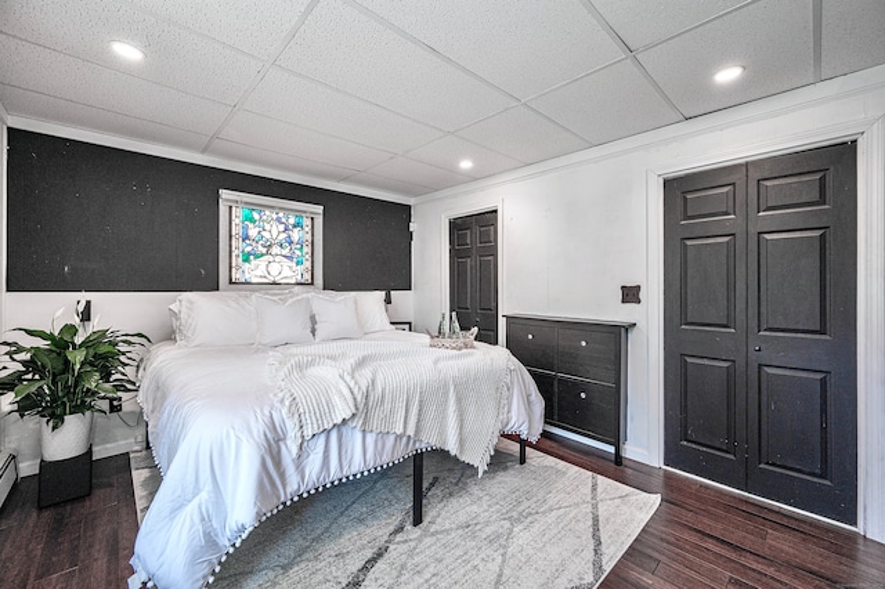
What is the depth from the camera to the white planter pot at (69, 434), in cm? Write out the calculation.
Edges: (40, 437), (90, 437)
Actual size parallel to the image plane: about 29.7 cm
Size in pixels = 90 - 40 = 50 px
Focal length: about 390 px
Depth = focal length * actual size / size in pixels = 390 * 29.7 / 50 = 231.7 cm
